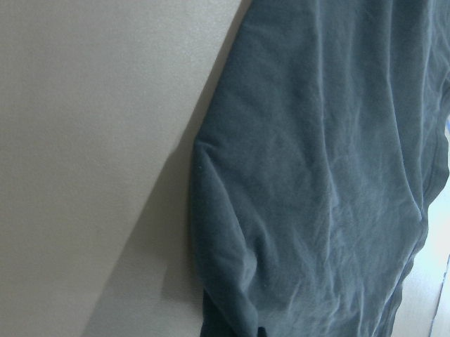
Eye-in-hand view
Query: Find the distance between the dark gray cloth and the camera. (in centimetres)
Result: 22.6
